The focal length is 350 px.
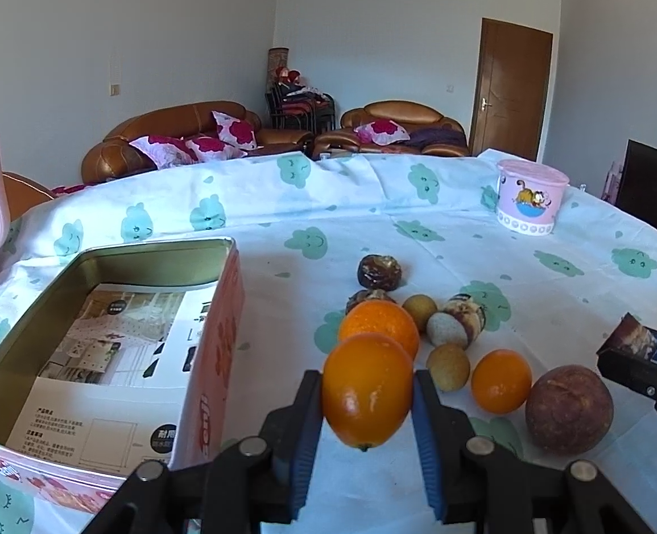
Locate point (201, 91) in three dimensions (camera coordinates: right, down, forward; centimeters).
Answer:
(-129.3, -174.6, 299.0)

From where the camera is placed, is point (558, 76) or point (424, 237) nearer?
point (424, 237)

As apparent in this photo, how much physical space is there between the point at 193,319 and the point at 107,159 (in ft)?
7.55

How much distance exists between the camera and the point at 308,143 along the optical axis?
3.41 meters

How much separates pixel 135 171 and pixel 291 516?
2417 millimetres

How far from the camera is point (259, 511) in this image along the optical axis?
0.199ft

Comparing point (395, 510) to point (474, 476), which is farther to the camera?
point (395, 510)

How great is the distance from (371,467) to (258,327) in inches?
5.09

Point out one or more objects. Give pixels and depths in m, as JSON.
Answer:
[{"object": "open pink tin", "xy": [93, 359], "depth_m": 0.199}, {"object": "pink cartoon tub", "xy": [531, 195], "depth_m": 0.378}, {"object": "white cloth", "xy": [633, 296], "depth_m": 0.270}, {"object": "dark red passion fruit", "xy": [569, 409], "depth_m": 0.121}]

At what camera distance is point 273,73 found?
3.79 m

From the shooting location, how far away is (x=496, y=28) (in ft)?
10.08

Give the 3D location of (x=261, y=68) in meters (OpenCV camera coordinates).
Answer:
(-0.890, -2.497, 3.816)

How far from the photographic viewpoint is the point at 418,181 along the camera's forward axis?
45.5 cm

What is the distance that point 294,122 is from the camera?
12.183 feet

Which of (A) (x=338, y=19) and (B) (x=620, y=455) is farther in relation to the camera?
(A) (x=338, y=19)

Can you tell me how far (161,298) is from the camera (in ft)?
0.87

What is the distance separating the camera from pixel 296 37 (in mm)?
3801

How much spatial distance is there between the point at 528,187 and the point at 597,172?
117.23 inches
